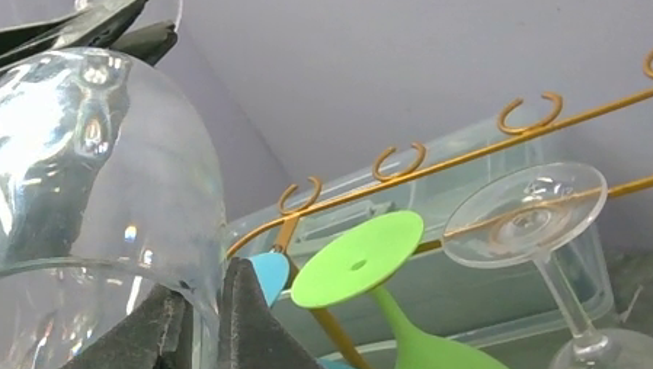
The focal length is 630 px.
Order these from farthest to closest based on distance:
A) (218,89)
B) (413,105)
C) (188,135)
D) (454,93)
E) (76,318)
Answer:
(218,89) → (413,105) → (454,93) → (188,135) → (76,318)

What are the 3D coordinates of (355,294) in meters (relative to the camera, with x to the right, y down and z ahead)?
(0.012, 0.049, 0.288)

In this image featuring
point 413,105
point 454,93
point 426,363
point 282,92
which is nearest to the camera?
point 426,363

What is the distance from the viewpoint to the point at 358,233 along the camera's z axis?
1.145ft

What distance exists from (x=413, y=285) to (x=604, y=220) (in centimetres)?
27.3

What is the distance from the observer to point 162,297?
0.365 feet

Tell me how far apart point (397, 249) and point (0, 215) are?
0.697 feet

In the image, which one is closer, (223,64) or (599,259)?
(599,259)

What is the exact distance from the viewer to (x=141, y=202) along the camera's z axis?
12.7cm

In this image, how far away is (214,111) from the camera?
3.203 feet

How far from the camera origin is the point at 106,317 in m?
0.112

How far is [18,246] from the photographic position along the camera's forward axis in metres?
0.112

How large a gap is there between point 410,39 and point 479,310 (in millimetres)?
314

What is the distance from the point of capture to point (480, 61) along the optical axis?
689 mm

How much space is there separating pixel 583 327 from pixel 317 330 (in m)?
0.351

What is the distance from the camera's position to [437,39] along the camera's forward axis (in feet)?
2.308

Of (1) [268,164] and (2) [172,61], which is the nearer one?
(2) [172,61]

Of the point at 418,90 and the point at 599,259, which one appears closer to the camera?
the point at 599,259

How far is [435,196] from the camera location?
59.5 centimetres

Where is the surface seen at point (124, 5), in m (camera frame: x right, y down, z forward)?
(-0.069, -0.062, 0.210)

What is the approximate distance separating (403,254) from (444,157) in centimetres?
36.9

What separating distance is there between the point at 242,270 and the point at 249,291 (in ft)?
0.045

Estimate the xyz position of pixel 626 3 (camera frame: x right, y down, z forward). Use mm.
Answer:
(245, -150, 564)
